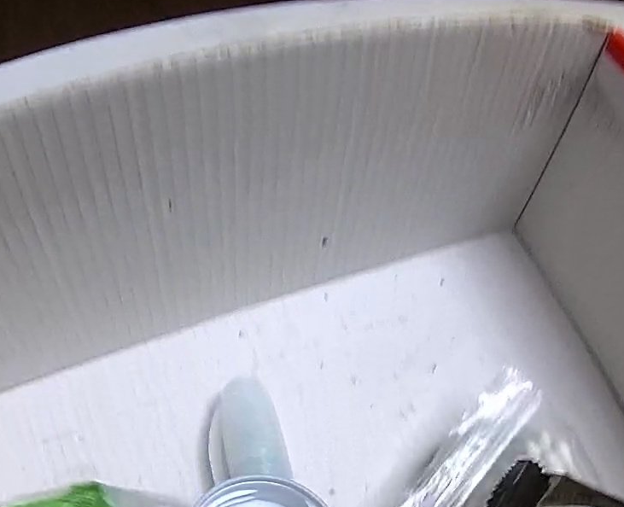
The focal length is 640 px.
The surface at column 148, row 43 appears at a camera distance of 32.8 cm.
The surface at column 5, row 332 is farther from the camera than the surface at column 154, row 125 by 2.7 cm.
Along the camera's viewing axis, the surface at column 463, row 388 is 22.3 cm out.
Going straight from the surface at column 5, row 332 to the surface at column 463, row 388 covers 15.7 cm.
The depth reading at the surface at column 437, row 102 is 18.9 cm.
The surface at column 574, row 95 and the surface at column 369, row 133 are 8.1 cm apart.
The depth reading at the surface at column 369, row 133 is 18.8 cm.
